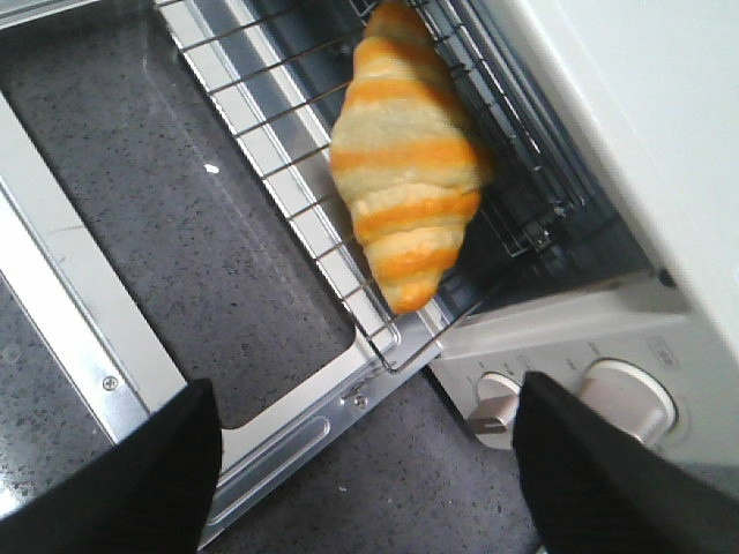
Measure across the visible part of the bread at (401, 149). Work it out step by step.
True size ~ 12.1 cm
Edge pixels: (356, 48), (453, 263)
Size in the image = sqrt((453 - 356)**2 + (263 - 48)**2) = 236 px
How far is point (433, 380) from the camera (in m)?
0.368
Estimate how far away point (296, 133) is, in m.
0.321
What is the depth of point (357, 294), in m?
0.312
